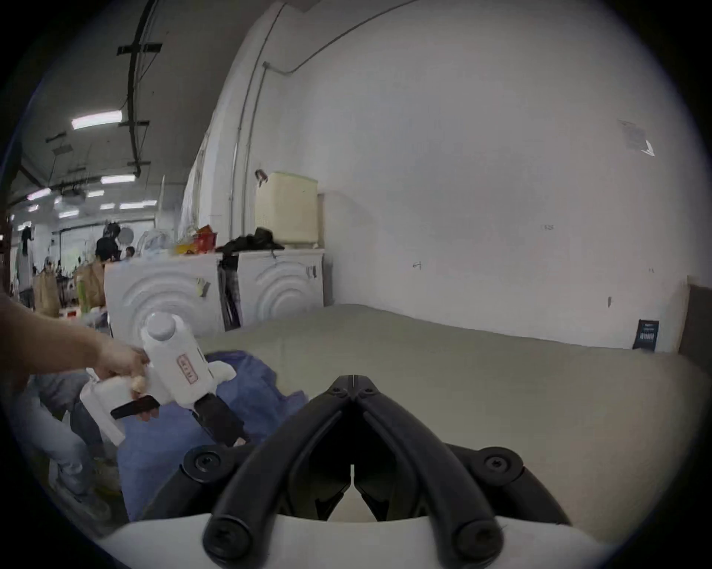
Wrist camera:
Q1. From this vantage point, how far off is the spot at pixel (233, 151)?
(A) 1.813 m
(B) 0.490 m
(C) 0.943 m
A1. A

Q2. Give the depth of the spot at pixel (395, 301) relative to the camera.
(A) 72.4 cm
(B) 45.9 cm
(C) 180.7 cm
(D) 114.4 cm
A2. D

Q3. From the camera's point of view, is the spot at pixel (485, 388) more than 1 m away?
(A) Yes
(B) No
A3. B

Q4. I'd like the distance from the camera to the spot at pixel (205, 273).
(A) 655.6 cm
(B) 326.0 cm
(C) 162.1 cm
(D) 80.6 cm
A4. D

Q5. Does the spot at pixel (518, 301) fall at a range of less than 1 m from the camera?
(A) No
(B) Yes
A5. B

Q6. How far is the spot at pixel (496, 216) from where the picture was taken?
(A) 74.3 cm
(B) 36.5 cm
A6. A

